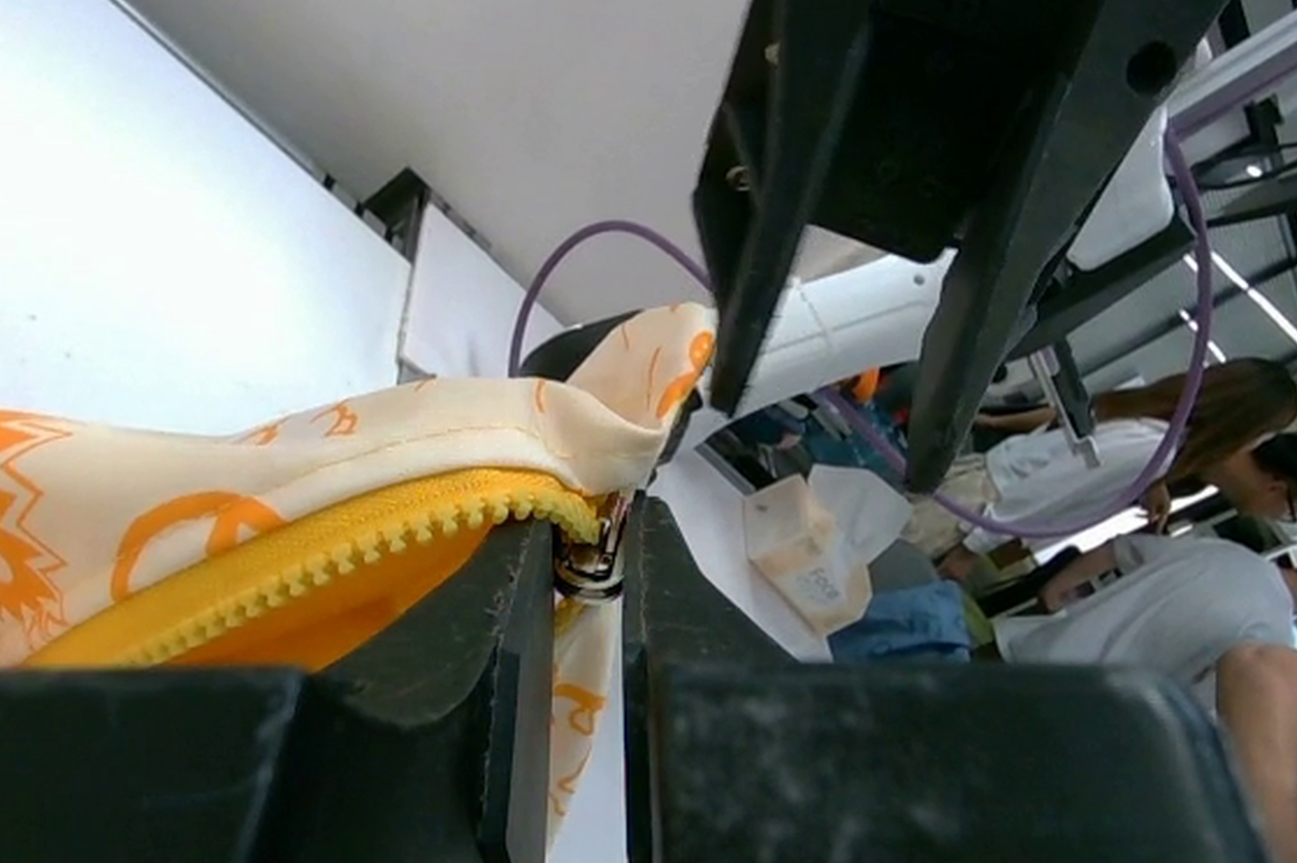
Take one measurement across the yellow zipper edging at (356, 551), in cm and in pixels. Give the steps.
True size: about 7.4 cm
Endpoints: (59, 636), (572, 490)
Size in the image = sqrt((572 - 59)^2 + (636 - 490)^2) = 533 px
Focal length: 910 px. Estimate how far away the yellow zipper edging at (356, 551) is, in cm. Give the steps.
Depth = focal length * true size / size in the image = 910 * 7.4 / 533 = 12.6 cm
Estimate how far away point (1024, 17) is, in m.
0.175
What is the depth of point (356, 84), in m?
0.679
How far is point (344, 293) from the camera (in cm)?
58.7
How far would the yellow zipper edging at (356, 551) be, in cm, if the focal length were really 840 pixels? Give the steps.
Depth = focal length * true size / size in the image = 840 * 7.4 / 533 = 11.7 cm
